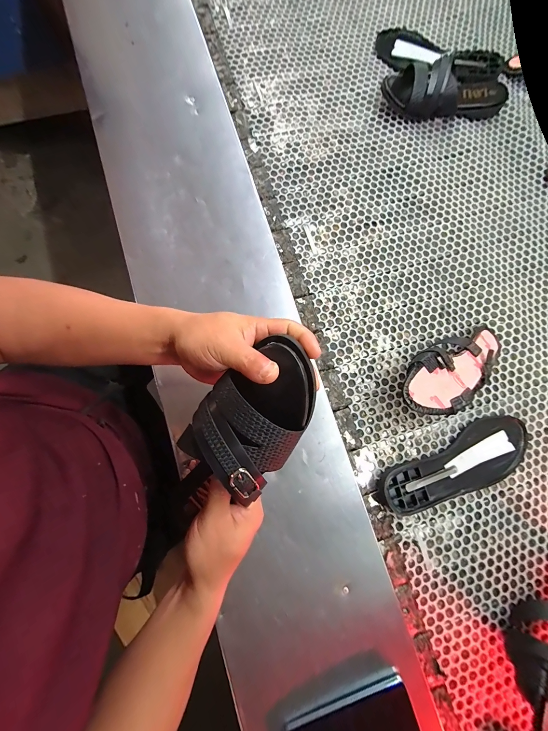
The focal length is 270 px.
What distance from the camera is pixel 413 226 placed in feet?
1.618

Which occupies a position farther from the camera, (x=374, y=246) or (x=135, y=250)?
(x=374, y=246)

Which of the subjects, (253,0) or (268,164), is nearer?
(268,164)

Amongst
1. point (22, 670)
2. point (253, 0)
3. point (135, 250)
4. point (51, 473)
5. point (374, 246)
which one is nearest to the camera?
point (22, 670)

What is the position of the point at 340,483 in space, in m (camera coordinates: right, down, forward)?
(0.095, 0.168, 0.387)

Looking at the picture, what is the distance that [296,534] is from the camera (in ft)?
1.232

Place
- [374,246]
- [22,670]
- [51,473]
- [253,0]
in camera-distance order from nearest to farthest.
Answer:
[22,670]
[51,473]
[374,246]
[253,0]

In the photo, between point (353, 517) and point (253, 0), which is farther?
point (253, 0)

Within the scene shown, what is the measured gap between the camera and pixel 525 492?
417mm

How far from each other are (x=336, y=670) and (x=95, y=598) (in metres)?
0.321

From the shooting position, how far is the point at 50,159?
4.543ft

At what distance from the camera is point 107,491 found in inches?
11.78

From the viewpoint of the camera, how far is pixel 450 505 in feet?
1.348

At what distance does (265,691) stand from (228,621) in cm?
9.5

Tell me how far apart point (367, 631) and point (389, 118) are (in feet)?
2.801

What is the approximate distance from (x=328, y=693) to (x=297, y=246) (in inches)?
25.13

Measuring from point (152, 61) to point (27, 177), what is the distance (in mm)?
1438

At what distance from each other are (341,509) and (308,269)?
1.249 feet

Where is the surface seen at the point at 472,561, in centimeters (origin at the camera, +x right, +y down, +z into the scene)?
(29.0, 28.6, 39.7)

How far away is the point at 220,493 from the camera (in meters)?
0.272

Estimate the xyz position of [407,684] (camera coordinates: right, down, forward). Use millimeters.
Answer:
(176, 418, 357)

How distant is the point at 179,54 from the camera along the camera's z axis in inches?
19.63

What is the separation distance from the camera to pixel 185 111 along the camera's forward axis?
0.486 metres
